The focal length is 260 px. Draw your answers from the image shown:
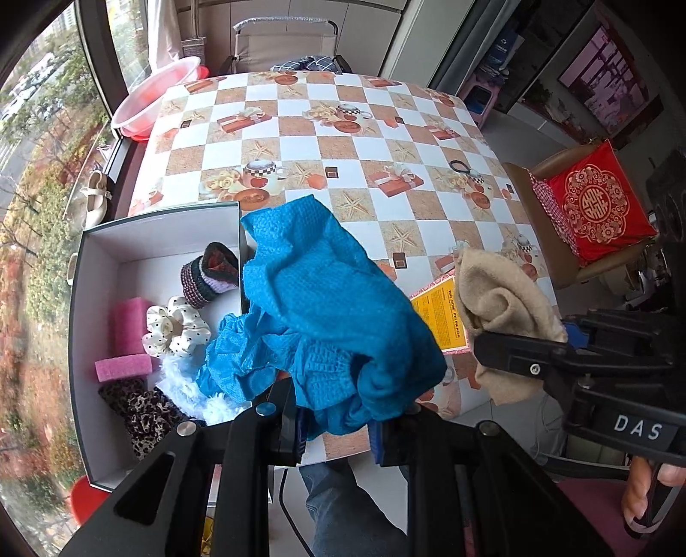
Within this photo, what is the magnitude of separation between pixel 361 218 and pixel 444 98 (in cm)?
53.5

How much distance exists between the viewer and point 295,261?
8.0 cm

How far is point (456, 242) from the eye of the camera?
1.322 ft

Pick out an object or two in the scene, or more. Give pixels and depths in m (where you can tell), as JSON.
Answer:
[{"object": "desk", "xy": [351, 128], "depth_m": 0.435}, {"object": "blue cloth", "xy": [326, 308], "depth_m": 0.066}, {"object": "satin scrunchie", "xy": [176, 327], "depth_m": 0.249}, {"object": "box", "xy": [82, 342]}]

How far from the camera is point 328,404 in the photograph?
0.243ft

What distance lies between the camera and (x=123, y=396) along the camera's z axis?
0.700 ft

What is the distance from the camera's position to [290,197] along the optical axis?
36.5 cm

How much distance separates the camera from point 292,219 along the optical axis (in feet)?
0.28

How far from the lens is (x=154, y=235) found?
0.25m

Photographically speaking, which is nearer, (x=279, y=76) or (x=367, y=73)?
(x=279, y=76)

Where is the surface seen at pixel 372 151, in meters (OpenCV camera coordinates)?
(0.065, -0.256, 0.426)

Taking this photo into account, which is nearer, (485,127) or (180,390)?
(180,390)

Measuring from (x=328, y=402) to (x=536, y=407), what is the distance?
1.50 meters

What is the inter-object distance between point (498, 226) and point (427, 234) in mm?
190

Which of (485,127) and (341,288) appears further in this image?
(485,127)

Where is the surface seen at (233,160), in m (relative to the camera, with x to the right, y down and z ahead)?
(-0.167, -0.216, 0.368)

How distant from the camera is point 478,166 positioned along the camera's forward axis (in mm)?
483
